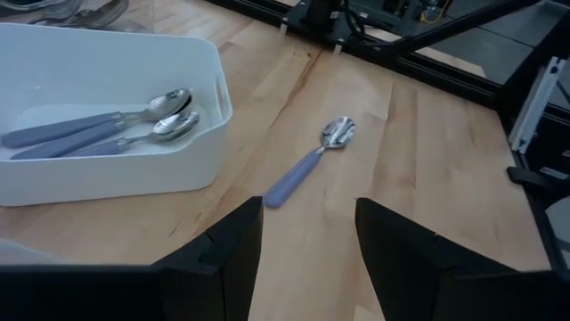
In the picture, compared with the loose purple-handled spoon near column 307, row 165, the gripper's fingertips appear lower.
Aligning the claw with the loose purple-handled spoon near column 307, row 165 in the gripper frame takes 12 millimetres to the right and 54 millimetres down.
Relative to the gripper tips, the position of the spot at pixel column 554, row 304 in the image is lower.
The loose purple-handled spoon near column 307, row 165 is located 205 millimetres from the end effector's fingertips.
